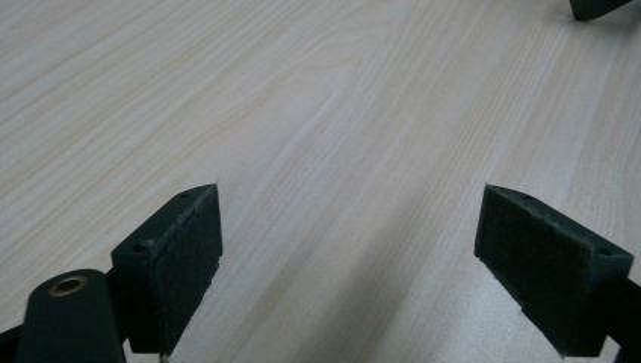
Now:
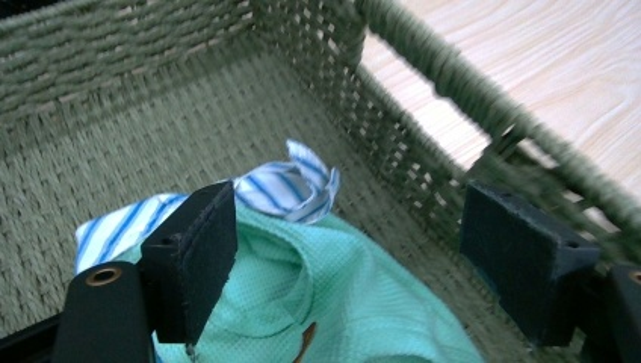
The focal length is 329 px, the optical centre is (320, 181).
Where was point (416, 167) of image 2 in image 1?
out of view
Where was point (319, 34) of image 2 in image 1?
out of view
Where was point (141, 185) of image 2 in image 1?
out of view
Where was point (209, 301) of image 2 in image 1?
on the gripper
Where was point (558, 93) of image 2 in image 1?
[237, 108]
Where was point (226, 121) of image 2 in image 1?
out of view
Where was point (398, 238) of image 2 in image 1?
out of view
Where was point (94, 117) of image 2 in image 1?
out of view
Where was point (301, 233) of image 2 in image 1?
out of view
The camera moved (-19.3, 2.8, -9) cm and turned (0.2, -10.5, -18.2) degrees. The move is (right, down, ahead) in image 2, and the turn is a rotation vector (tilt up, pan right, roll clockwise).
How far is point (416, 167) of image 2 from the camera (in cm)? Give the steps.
Same point in image 1: out of view, so can't triangulate
Estimated depth ≈ 17.7 cm
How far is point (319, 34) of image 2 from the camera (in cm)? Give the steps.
Same point in image 1: out of view, so can't triangulate
Estimated depth ≈ 19.6 cm
